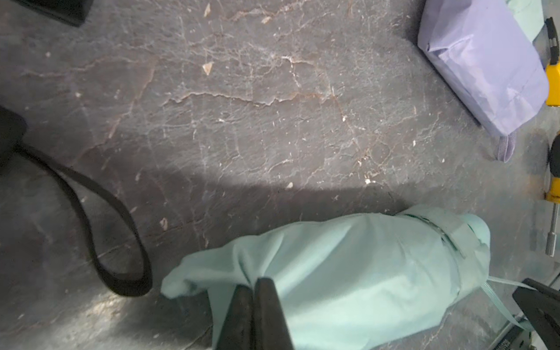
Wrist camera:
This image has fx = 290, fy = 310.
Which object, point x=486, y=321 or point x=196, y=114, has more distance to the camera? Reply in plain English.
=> In terms of distance to the camera, between point x=486, y=321 and point x=196, y=114 the larger belongs to point x=486, y=321.
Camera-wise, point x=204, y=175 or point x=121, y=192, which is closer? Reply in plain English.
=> Of point x=204, y=175 and point x=121, y=192, the lower depth value goes to point x=121, y=192.
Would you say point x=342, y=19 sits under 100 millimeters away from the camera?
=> No
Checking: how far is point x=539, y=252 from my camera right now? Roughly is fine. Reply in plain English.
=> Point x=539, y=252 has a depth from the camera of 512 millimeters.
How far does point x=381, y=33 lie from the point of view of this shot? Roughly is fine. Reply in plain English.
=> From the look of it, point x=381, y=33 is 206 millimeters from the camera.
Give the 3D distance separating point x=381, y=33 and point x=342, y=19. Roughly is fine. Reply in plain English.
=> As the crow flies, point x=381, y=33 to point x=342, y=19 is 41 millimeters.
